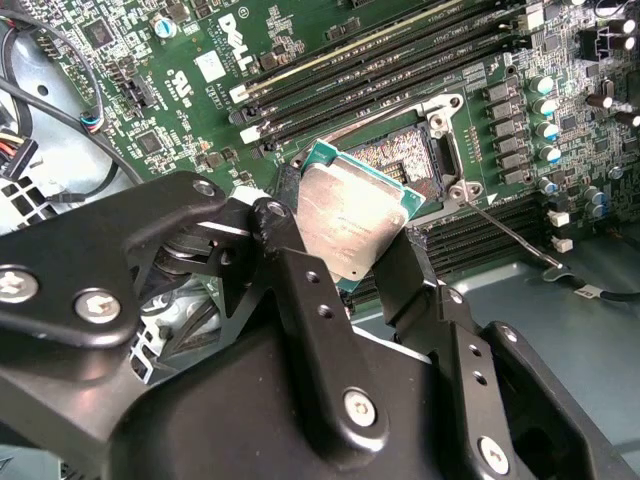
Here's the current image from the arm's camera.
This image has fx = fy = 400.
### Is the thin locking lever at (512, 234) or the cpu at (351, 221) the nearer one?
The cpu.

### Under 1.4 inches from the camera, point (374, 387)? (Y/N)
N.

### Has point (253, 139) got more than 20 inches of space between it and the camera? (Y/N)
N.

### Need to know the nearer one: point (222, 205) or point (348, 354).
Point (348, 354).

